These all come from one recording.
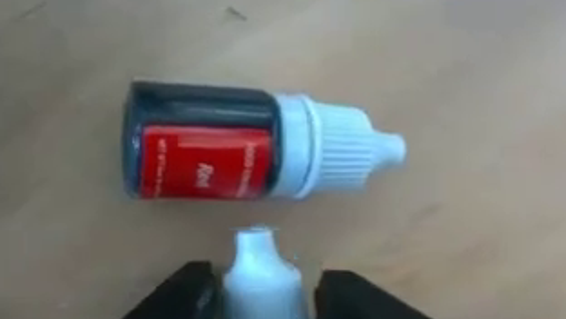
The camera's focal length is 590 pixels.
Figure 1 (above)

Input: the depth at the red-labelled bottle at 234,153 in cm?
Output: 8.2
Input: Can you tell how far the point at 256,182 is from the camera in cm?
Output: 8.5
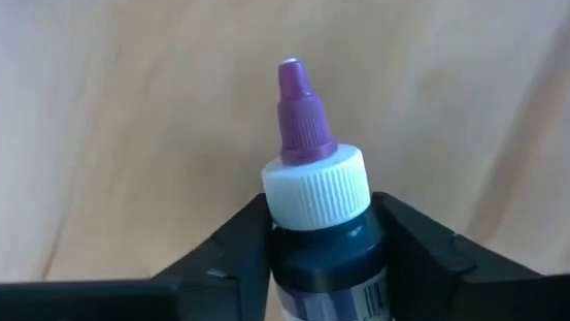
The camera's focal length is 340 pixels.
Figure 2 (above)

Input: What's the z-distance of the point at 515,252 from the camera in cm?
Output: 12.5
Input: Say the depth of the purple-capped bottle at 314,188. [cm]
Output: 8.0
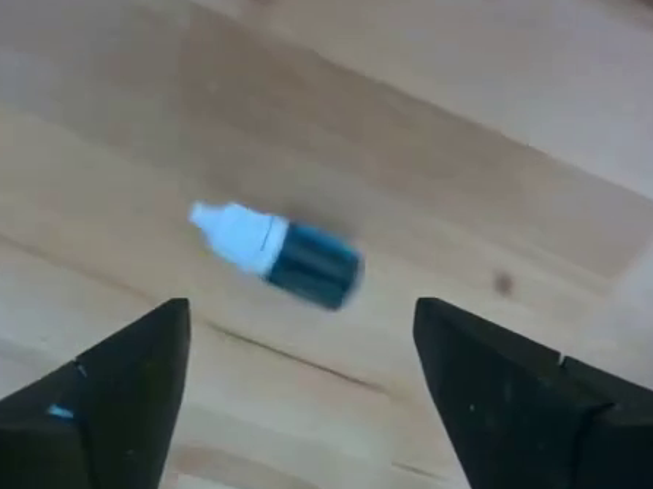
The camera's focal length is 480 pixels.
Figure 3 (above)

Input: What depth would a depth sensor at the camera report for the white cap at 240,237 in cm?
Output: 13.5
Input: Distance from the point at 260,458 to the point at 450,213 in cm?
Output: 12.7
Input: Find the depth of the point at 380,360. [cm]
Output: 16.7
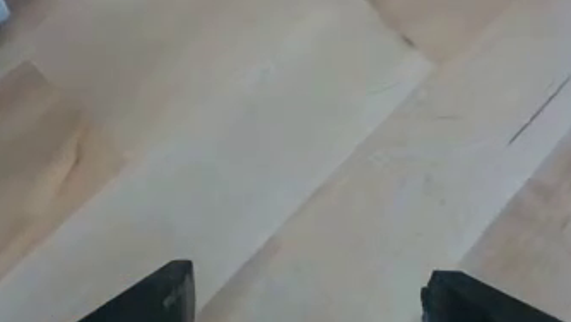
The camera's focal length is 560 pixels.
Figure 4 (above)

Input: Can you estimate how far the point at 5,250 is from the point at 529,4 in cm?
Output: 18.6
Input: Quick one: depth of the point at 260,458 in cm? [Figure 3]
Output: 19.3
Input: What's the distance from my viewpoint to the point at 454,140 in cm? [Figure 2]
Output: 11.6
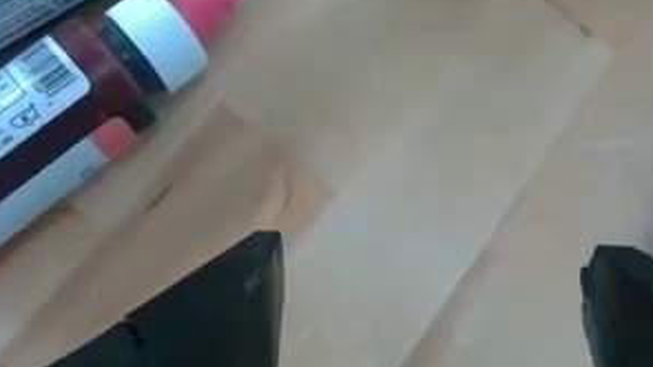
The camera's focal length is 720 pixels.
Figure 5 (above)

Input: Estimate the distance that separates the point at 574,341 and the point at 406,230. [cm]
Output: 5.8
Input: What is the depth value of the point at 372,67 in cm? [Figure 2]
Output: 11.1
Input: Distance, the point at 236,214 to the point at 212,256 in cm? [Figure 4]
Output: 1.4
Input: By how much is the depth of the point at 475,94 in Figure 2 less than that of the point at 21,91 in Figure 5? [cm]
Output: 6.0
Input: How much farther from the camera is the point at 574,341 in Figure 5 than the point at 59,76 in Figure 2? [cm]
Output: 9.6
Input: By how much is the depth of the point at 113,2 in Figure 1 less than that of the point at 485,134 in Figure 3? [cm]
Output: 4.0
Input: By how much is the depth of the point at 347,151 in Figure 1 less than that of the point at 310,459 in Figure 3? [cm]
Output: 10.5
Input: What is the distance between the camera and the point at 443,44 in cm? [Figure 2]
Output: 11.1
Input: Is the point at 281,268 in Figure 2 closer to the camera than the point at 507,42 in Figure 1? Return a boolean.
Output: true
